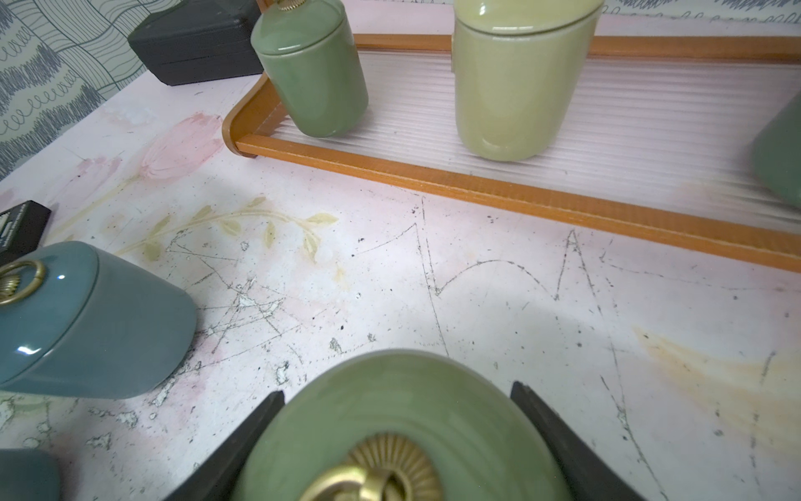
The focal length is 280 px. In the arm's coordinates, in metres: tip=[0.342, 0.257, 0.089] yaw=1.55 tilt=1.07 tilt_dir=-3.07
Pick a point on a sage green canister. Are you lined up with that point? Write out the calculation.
Sage green canister: at (301, 39)
Where the gripper would land, going straight down: (420, 421)
Error right in the picture ≈ -0.063 m
Error up in the picture ≈ 0.207 m
Picture right, in the arm's axes = (cos(yaw), sin(yaw)) = (cos(1.55), sin(1.55)) = (0.021, 1.000)
Picture up, in the arm's axes = (-sin(yaw), cos(yaw)) = (-1.000, 0.021)
Move = error right * picture right + error up * picture up = -0.063 * (0.021, 1.000) + 0.207 * (-1.000, 0.021) = (-0.208, -0.059) m
New position = tip + move = (0.342, 0.257) + (-0.208, -0.059) = (0.134, 0.198) m
Length of the move = sqrt((-0.208)^2 + (-0.059)^2) = 0.216 m
Lined up (within 0.02 m)? 0.216 >= 0.02, so no
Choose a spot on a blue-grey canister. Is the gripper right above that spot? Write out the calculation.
Blue-grey canister: at (98, 324)
Where the gripper would land, going straight down: (420, 421)
Error right in the picture ≈ -0.163 m
Error up in the picture ≈ 0.038 m
Picture right, in the arm's axes = (cos(yaw), sin(yaw)) = (cos(1.55), sin(1.55)) = (0.021, 1.000)
Picture up, in the arm's axes = (-sin(yaw), cos(yaw)) = (-1.000, 0.021)
Move = error right * picture right + error up * picture up = -0.163 * (0.021, 1.000) + 0.038 * (-1.000, 0.021) = (-0.041, -0.162) m
New position = tip + move = (0.342, 0.257) + (-0.041, -0.162) = (0.301, 0.095) m
Length of the move = sqrt((-0.041)^2 + (-0.162)^2) = 0.167 m
Lined up (within 0.02 m)? 0.167 >= 0.02, so no
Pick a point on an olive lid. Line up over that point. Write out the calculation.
Olive lid: at (490, 16)
Where the gripper would land, going straight down: (420, 421)
Error right in the picture ≈ 0.055 m
Error up in the picture ≈ 0.160 m
Picture right, in the arm's axes = (cos(yaw), sin(yaw)) = (cos(1.55), sin(1.55)) = (0.021, 1.000)
Picture up, in the arm's axes = (-sin(yaw), cos(yaw)) = (-1.000, 0.021)
Move = error right * picture right + error up * picture up = 0.055 * (0.021, 1.000) + 0.160 * (-1.000, 0.021) = (-0.159, 0.058) m
New position = tip + move = (0.342, 0.257) + (-0.159, 0.058) = (0.183, 0.315) m
Length of the move = sqrt((-0.159)^2 + 0.058^2) = 0.169 m
Lined up to begin with (within 0.02 m)? 0.169 >= 0.02, so no
